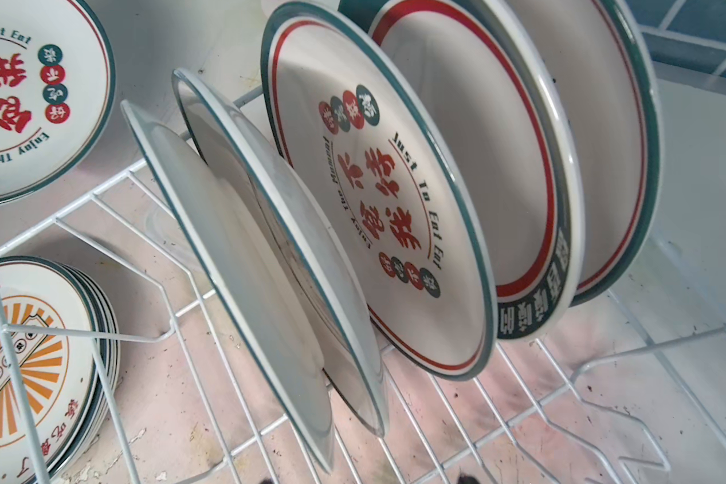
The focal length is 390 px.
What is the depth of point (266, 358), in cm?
13.0
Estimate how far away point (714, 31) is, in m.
0.322
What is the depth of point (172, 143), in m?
0.148
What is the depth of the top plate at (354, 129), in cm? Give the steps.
True span ≈ 17.2 cm
Opposite edges: (284, 5), (483, 366)
Span in pixels = √((483 - 284)² + (366 - 5)²) = 412 px
Depth = focal length × true span / span in pixels = 390 × 17.2 / 412 = 16.3 cm
